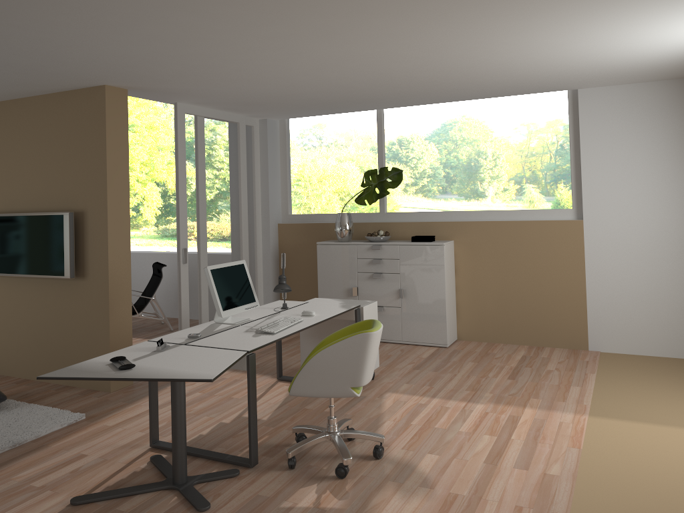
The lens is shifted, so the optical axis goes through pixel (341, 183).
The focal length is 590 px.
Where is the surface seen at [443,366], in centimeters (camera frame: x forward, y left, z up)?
(547, -95, -170)

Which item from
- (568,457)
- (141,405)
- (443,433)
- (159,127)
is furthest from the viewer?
(159,127)

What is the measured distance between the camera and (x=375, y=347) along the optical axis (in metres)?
3.47

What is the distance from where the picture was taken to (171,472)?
11.2ft

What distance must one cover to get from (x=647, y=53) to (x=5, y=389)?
6.03 m

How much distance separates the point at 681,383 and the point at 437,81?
3238 mm

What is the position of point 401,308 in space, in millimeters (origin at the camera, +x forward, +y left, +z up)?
(6353, -639, -1352)

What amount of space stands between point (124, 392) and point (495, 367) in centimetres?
327

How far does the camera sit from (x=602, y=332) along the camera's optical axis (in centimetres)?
582

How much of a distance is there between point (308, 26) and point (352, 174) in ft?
12.2

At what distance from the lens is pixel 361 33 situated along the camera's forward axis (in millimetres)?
3729

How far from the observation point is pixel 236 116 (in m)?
6.92

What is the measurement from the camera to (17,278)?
18.2ft

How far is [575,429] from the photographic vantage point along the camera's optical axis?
3917 mm

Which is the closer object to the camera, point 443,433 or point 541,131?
point 443,433

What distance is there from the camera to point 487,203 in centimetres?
645

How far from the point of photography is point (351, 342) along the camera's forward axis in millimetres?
3430

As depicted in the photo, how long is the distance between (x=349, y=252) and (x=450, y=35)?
336 centimetres

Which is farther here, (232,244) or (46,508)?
(232,244)

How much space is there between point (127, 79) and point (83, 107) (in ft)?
2.02

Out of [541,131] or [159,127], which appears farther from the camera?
[159,127]

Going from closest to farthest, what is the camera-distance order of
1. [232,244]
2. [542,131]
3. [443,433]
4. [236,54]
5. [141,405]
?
[443,433]
[236,54]
[141,405]
[542,131]
[232,244]

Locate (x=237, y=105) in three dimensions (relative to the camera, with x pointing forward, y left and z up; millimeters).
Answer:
(6307, 1121, 843)
